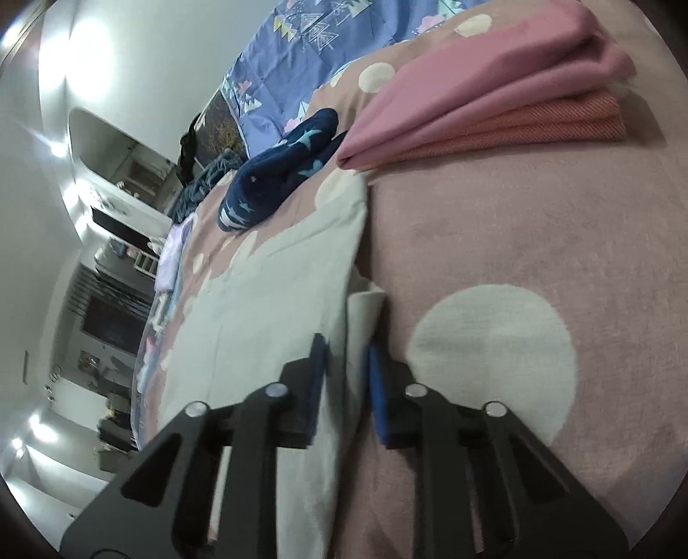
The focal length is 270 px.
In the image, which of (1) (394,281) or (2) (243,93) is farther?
(2) (243,93)

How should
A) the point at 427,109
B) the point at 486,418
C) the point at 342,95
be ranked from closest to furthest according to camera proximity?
the point at 486,418
the point at 427,109
the point at 342,95

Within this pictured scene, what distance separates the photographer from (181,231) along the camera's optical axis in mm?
904

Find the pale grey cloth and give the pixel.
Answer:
[280, 310]

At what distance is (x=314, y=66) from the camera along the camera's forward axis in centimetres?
67.3

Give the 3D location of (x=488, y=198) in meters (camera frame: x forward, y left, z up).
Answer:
(0.093, -0.059, 0.030)

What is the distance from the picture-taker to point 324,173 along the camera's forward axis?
0.830 ft

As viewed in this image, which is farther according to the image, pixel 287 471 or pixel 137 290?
pixel 137 290

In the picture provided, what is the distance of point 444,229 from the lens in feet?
0.342

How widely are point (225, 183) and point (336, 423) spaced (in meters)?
0.887

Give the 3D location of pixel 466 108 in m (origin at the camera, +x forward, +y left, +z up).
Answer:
(0.094, -0.056, 0.075)

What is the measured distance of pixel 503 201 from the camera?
8.7 centimetres

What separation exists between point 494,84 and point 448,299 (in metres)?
0.097

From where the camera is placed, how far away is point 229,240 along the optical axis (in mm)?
617

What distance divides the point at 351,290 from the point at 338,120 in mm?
347

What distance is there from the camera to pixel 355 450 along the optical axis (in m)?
0.089

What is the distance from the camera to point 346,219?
0.155 metres

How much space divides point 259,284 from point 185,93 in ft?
4.954
